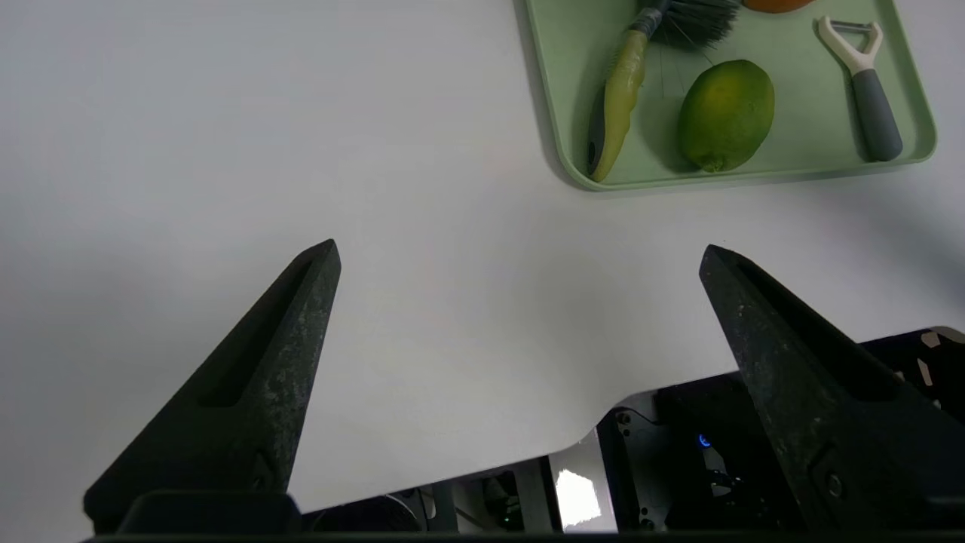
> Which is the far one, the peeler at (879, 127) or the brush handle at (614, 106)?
the peeler
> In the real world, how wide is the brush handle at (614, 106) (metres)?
0.026 metres
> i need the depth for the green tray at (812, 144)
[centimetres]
41.5 centimetres
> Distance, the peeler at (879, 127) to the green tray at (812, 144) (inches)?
2.4 inches
